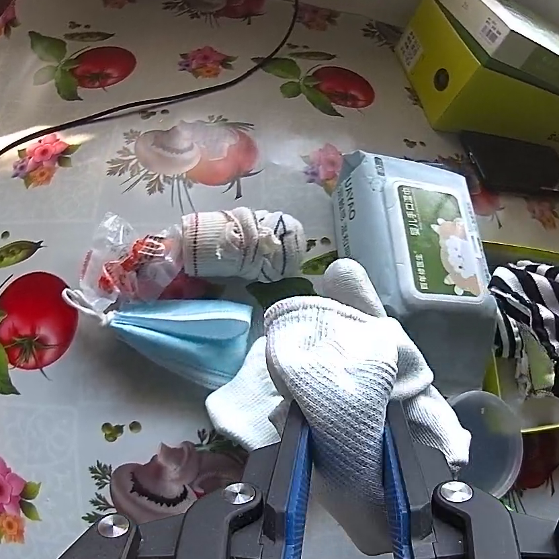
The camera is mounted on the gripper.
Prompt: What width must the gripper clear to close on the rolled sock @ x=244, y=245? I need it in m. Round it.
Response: 0.05 m

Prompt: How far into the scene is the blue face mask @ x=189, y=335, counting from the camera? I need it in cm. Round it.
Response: 23 cm

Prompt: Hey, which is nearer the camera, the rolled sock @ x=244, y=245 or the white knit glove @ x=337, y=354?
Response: the white knit glove

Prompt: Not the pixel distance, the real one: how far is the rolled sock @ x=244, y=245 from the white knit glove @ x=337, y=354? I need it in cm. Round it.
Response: 15 cm

